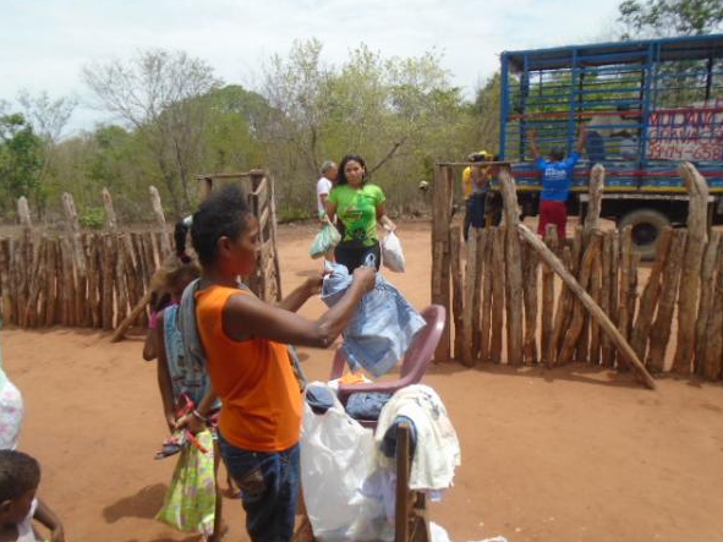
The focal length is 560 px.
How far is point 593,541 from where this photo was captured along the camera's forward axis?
2.71 m

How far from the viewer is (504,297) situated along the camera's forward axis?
4760 millimetres

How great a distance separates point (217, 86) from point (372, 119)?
14.6ft

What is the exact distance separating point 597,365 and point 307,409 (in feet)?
11.1

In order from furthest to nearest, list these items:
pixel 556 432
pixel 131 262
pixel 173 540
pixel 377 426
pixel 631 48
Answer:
pixel 631 48 → pixel 131 262 → pixel 556 432 → pixel 173 540 → pixel 377 426

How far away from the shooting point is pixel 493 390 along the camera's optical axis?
4443 millimetres

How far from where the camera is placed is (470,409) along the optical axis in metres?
4.15

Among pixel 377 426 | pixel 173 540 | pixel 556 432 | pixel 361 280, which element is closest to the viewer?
pixel 361 280

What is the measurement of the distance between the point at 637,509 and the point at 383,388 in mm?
1704

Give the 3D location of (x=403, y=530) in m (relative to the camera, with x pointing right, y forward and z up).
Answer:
(0.14, 1.85, -0.86)

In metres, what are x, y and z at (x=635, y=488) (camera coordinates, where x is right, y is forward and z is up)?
(1.53, 3.12, -1.22)

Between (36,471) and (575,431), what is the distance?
3200mm

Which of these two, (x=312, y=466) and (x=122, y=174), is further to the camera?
(x=122, y=174)

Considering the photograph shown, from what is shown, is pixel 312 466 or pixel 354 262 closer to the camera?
pixel 312 466

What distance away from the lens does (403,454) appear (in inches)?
69.8

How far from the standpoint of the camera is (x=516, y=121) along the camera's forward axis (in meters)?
8.87

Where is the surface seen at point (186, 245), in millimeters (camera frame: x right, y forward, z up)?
(-886, 2823, 130)

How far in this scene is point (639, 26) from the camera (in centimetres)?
1639

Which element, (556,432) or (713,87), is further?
(713,87)

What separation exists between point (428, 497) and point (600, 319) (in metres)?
3.04

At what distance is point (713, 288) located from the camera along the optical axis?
427cm

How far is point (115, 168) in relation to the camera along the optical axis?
54.6ft

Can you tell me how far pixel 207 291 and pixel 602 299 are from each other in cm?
379
